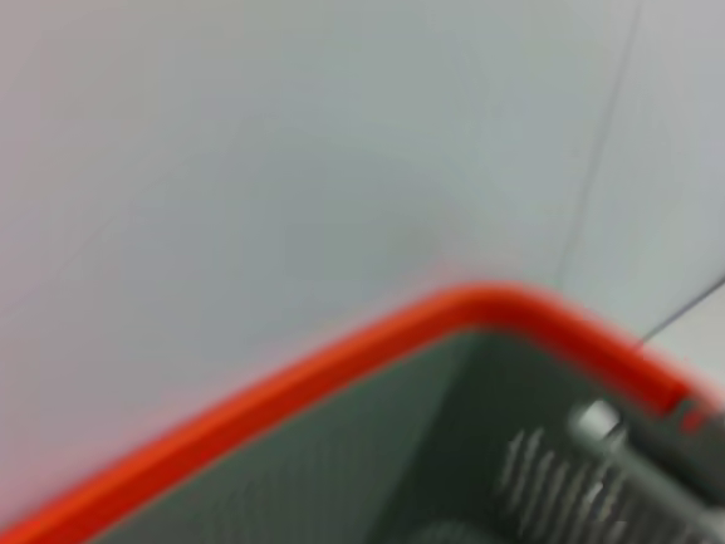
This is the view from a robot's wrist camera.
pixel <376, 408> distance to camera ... 42.3 cm
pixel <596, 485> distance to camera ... 42.2 cm
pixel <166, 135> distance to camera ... 26.5 cm
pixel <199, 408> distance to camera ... 34.7 cm
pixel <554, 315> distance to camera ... 43.4 cm
